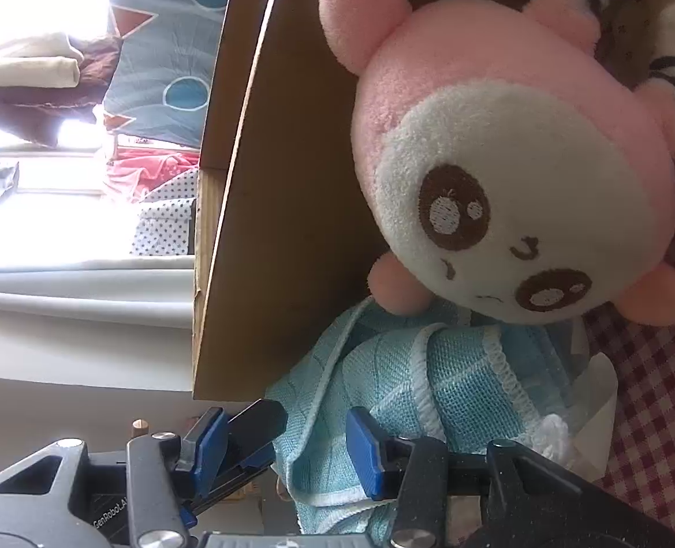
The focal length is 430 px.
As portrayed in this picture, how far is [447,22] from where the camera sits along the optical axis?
0.079m

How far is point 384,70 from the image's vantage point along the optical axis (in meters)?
0.087

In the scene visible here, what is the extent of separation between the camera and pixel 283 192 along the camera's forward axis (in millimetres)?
157

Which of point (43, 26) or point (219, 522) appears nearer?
point (43, 26)

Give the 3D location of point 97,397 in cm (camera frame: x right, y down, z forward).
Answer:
(-74.3, 37.5, 115.9)

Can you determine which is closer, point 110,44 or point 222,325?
point 222,325

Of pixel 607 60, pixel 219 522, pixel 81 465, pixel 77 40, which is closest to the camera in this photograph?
pixel 81 465

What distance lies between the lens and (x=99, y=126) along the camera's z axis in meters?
1.841

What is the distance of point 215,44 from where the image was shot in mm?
1573

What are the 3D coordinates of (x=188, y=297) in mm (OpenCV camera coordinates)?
(-442, 68, 1236)

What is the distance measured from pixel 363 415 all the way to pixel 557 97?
10.1 cm

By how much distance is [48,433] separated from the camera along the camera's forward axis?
1314 mm

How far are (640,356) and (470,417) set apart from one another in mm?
87

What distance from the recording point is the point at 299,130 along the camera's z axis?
0.137 m

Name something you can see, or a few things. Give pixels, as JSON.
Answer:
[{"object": "pink plush toy", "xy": [510, 180]}]

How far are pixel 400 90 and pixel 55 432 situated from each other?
1.778 meters

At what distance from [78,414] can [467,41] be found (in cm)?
160.4

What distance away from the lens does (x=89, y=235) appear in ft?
6.674
